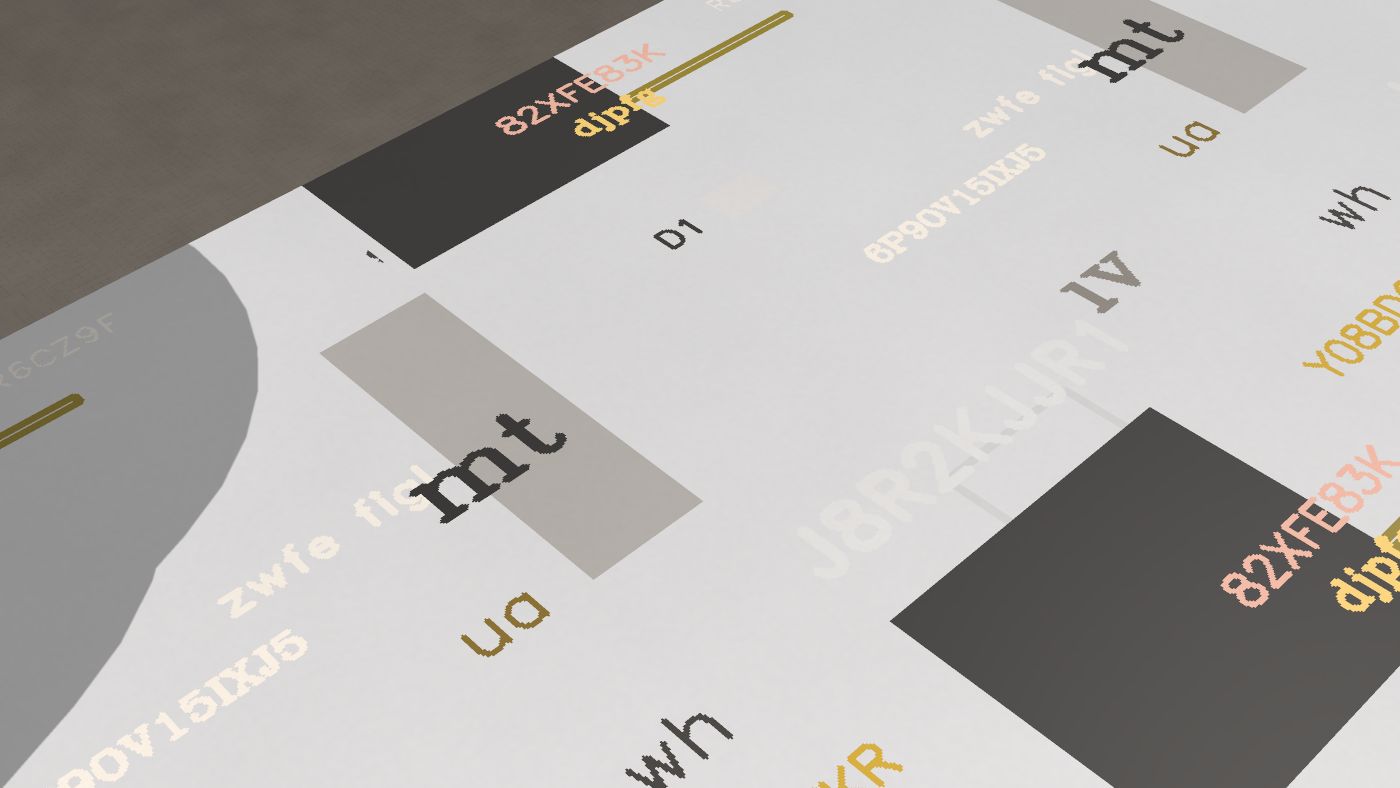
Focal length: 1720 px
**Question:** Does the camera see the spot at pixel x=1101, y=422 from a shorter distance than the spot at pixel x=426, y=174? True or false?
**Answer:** True

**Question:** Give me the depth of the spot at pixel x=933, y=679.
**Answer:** Around 143 mm

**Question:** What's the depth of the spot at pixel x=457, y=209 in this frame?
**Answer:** Around 192 mm

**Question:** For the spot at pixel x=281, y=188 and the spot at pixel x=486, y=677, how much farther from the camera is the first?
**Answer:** Around 1493 mm

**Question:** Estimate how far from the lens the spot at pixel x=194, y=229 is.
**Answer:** Around 1594 mm

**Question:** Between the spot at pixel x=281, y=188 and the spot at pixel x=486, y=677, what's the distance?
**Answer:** Around 1556 mm

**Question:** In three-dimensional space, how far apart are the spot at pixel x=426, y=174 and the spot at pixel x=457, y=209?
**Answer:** Around 8 mm

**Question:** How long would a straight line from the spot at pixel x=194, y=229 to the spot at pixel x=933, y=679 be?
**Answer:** Around 1542 mm

